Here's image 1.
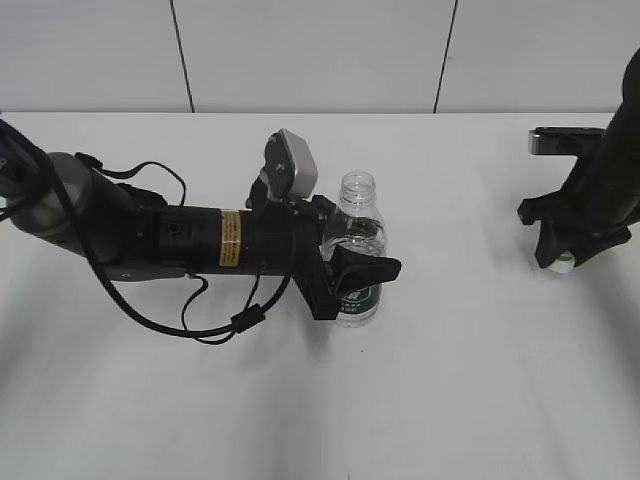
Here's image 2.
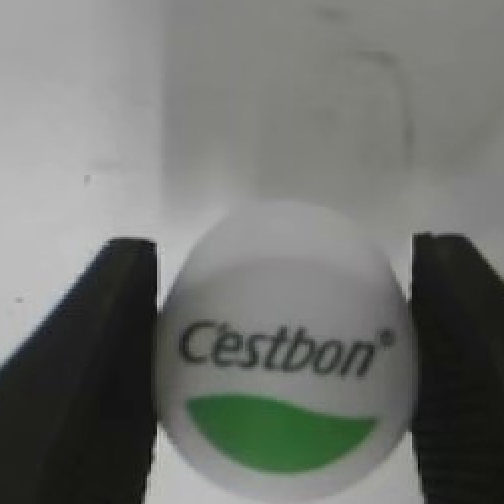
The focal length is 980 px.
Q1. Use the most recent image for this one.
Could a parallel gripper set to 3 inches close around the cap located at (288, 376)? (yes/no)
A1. Yes

